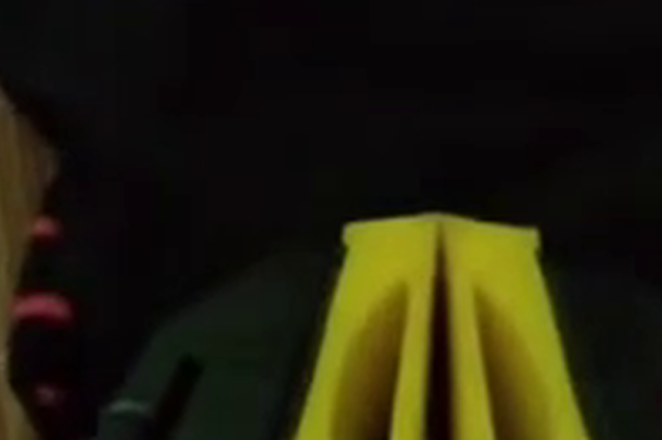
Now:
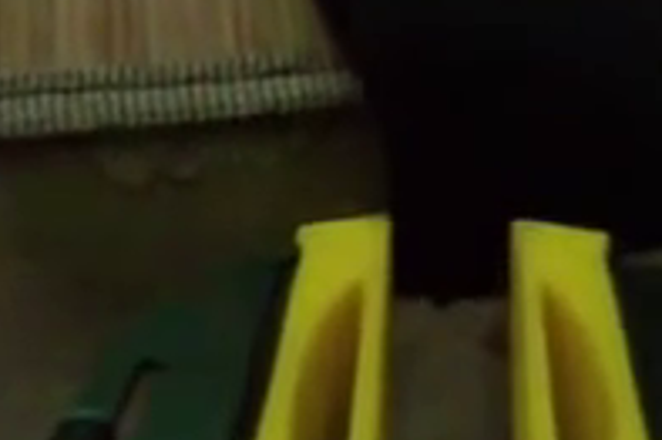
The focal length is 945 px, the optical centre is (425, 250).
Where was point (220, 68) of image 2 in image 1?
out of view
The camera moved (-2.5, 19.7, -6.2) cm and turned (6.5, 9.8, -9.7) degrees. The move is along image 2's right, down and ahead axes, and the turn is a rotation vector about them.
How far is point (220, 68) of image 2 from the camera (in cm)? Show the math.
Match in image 1: out of view, so can't triangulate
Depth by eye ≈ 17.2 cm
